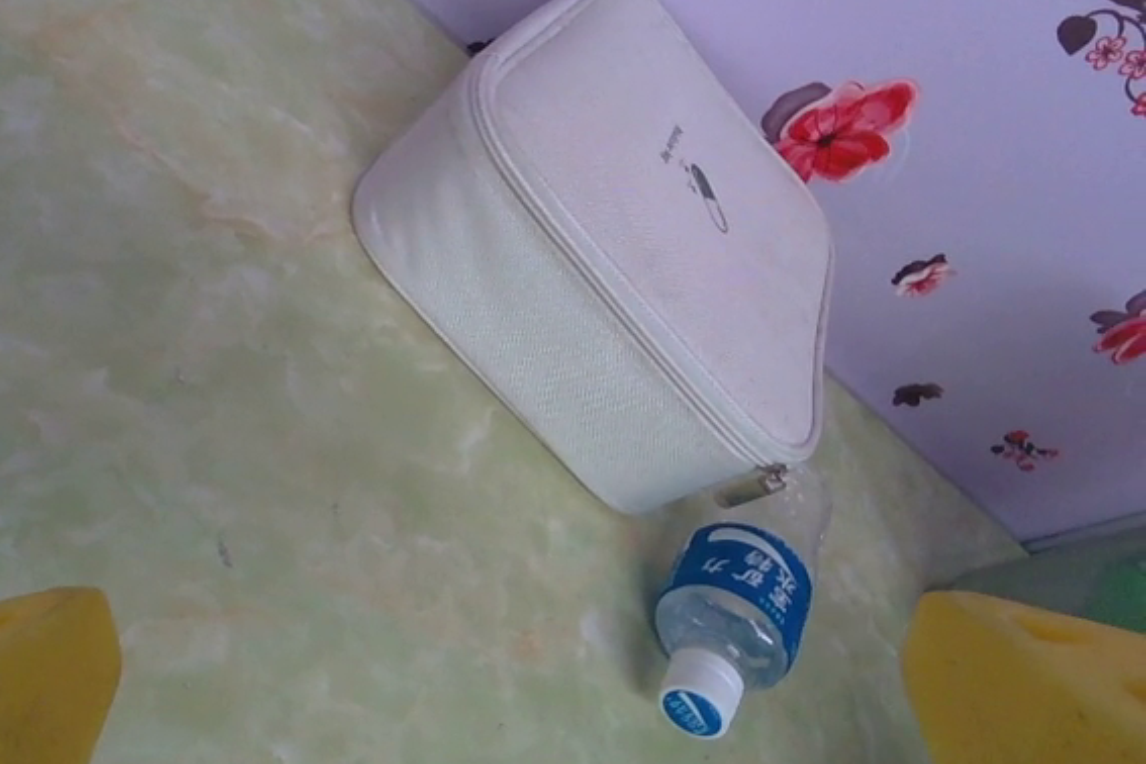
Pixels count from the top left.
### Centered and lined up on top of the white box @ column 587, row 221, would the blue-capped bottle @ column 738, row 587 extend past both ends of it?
no

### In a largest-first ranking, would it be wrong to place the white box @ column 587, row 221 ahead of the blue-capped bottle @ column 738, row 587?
no

